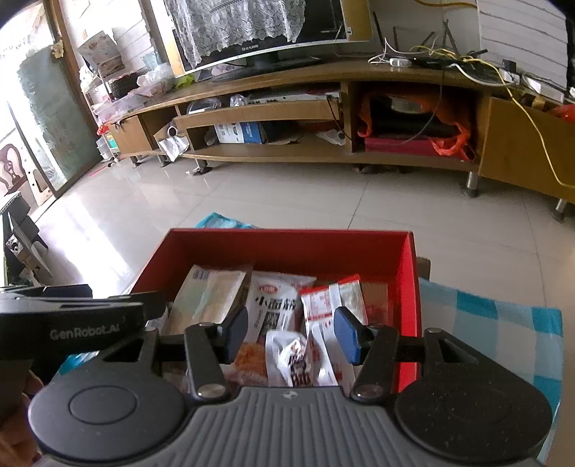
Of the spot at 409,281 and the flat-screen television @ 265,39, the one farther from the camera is the flat-screen television @ 265,39.
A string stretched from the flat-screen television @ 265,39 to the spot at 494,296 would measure 107.7 cm.
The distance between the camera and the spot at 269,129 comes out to 93.5 cm.
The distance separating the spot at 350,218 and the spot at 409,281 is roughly 56.7 cm.
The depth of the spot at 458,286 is 54.0 cm.
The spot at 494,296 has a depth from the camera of 49.4 cm.
